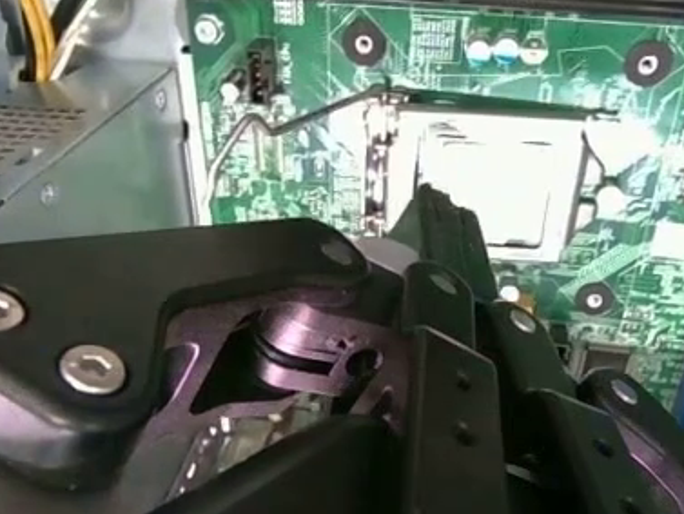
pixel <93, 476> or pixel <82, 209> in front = Pixel <93, 476>
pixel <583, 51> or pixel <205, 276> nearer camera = Pixel <205, 276>
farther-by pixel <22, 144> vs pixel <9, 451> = 10.2 centimetres
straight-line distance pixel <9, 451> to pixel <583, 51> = 16.8 centimetres
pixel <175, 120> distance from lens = 22.5 centimetres
